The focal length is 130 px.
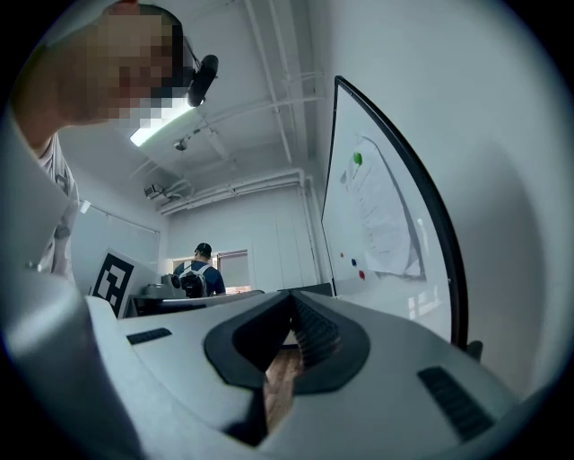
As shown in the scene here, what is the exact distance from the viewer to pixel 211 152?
218.6cm

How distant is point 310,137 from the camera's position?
85.35 inches

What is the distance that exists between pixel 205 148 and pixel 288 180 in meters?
1.67

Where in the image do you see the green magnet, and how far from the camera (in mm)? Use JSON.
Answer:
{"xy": [358, 159], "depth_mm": 288}

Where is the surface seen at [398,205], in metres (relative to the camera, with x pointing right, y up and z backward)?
(0.183, 0.037, -0.190)

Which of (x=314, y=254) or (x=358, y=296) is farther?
(x=314, y=254)

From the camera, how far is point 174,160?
2083 millimetres

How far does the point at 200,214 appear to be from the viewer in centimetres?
269.7

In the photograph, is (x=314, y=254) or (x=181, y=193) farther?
(x=181, y=193)

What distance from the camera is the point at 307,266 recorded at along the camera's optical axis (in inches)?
85.68

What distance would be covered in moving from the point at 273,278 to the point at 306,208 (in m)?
1.33

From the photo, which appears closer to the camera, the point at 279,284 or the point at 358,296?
the point at 358,296

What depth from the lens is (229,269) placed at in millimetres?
2430

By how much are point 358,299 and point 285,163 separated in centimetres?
253.5

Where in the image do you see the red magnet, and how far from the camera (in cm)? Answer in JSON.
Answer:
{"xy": [360, 274], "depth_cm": 43.6}

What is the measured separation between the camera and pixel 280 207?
8.084 ft

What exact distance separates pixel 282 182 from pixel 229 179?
1.23 m

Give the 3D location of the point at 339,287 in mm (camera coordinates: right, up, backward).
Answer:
(383, -462, -954)

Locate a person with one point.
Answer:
[193,274]

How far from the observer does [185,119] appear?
1.43m
